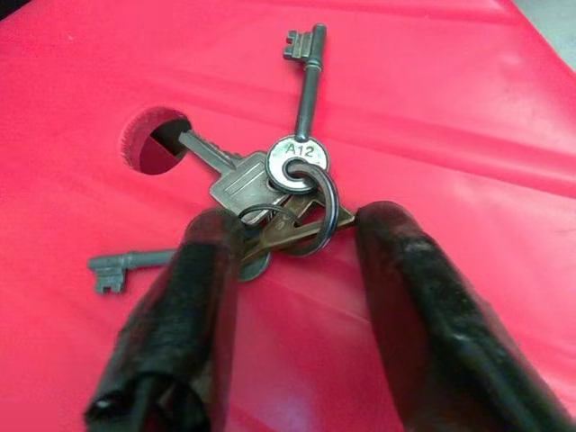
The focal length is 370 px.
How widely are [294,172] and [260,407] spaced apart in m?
0.07

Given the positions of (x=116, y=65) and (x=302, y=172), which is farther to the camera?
(x=116, y=65)

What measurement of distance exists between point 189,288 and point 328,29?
111mm

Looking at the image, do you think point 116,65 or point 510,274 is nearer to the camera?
point 510,274

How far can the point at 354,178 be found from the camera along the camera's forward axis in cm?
11.1

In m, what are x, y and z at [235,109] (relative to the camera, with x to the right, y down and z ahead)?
(-0.019, -0.037, 0.130)

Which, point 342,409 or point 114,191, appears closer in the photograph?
point 342,409

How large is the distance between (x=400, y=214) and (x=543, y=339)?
0.144 feet

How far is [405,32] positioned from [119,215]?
11.7 cm

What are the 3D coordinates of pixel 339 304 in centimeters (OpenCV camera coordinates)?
(1.4, 2.5, 9.8)

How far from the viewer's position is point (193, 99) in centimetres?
13.8

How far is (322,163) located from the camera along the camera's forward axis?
0.365 feet

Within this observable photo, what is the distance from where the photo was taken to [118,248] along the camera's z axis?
0.394 feet

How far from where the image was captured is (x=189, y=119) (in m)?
0.14

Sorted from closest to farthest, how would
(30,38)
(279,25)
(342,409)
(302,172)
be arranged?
1. (342,409)
2. (302,172)
3. (279,25)
4. (30,38)

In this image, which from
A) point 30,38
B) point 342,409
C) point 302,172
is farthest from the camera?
point 30,38

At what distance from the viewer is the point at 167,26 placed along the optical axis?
154 millimetres

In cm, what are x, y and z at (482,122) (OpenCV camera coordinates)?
(5.8, -2.6, 10.8)

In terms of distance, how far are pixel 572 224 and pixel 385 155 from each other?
5.1cm

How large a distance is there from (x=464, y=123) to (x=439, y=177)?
0.02 metres

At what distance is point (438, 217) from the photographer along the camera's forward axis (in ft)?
0.33

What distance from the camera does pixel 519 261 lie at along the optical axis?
0.09m

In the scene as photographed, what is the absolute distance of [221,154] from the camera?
121 millimetres
